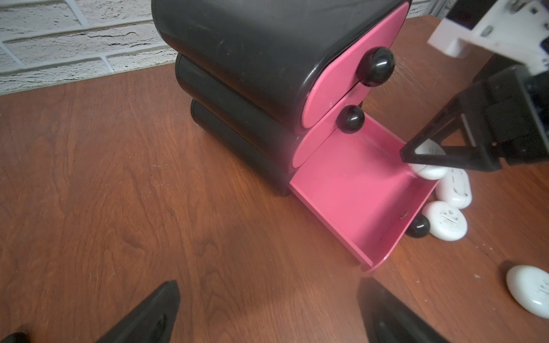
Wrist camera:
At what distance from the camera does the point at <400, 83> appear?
around 40.9 centimeters
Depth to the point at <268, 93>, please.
around 14.3 centimeters
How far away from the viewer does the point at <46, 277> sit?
around 22.6 centimeters
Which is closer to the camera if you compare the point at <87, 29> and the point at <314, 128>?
the point at <314, 128>
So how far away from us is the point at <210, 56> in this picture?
around 16.8 centimeters
